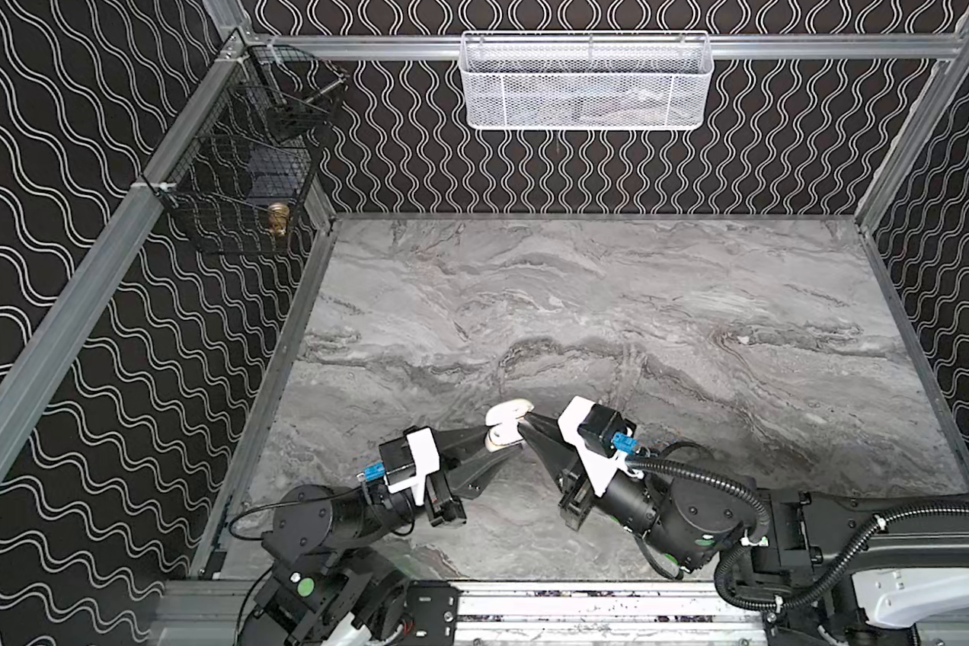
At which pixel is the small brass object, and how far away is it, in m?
(279, 212), 0.834 m
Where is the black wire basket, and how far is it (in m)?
(257, 134), 1.018 m
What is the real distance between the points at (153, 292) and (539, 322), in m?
0.589
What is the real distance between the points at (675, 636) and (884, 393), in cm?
53.4
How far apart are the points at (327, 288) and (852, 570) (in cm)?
98.0
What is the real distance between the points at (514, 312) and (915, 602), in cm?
72.4
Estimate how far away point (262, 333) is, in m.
1.030
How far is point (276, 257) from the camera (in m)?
1.081
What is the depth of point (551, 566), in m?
0.804
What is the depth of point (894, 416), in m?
0.946
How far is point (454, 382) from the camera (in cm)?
98.5
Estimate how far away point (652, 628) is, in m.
0.752
